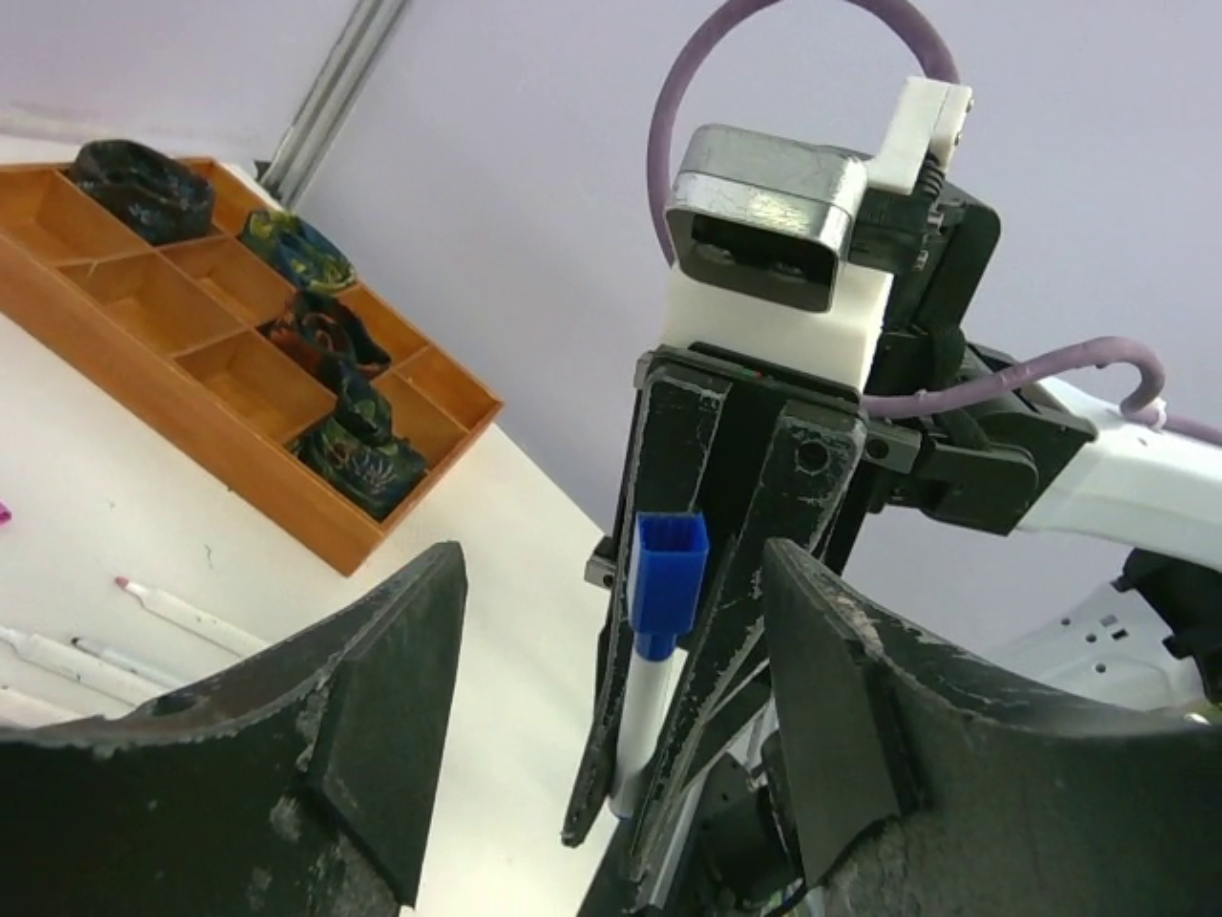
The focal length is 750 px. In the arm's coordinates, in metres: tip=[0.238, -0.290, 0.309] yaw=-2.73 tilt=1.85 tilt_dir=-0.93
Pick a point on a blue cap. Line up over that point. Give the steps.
Blue cap: pixel (673, 539)
Going straight down, the gripper lands at: (610, 553)
Error right in the image: about 0.007 m
Error up in the image: about -0.001 m
Image right, in the arm's axes = (cos(yaw), sin(yaw)) = (cos(-2.73), sin(-2.73)) = (-0.916, -0.400)
Image up, in the arm's axes = (-sin(yaw), cos(yaw)) = (0.400, -0.916)
Move = error right * image right + error up * image up = 0.007 * (-0.916, -0.400) + (-0.001) * (0.400, -0.916) = (-0.007, -0.002) m
New position = tip + move = (0.238, -0.290) + (-0.007, -0.002) = (0.231, -0.292) m
Length of the move = sqrt((-0.007)^2 + (-0.002)^2) = 0.007 m
Already lined up (within 0.02 m)? 0.007 < 0.02, so yes
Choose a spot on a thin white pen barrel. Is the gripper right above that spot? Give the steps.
Thin white pen barrel: pixel (646, 686)
Going straight down, the gripper lands at: (610, 553)
Error right in the image: about 0.029 m
Error up in the image: about -0.002 m
Image right, in the arm's axes = (cos(yaw), sin(yaw)) = (cos(-2.73), sin(-2.73)) = (-0.916, -0.400)
Image up, in the arm's axes = (-sin(yaw), cos(yaw)) = (0.400, -0.916)
Move = error right * image right + error up * image up = 0.029 * (-0.916, -0.400) + (-0.002) * (0.400, -0.916) = (-0.027, -0.010) m
New position = tip + move = (0.238, -0.290) + (-0.027, -0.010) = (0.211, -0.300) m
Length of the move = sqrt((-0.027)^2 + (-0.010)^2) = 0.029 m
Lined up (within 0.02 m)? 0.029 >= 0.02, so no
